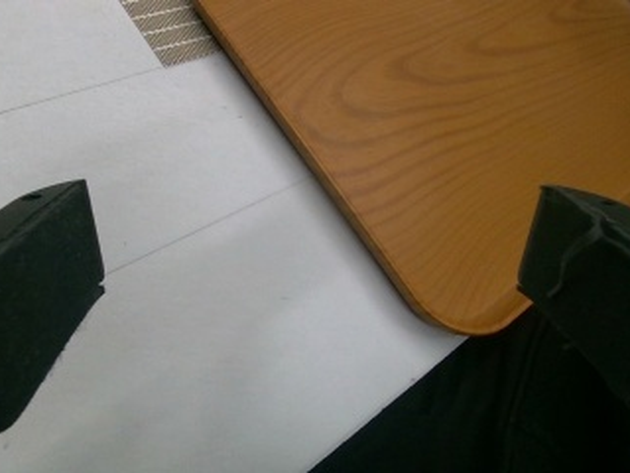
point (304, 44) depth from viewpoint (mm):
251
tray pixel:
(475, 127)
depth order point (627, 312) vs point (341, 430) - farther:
point (341, 430)
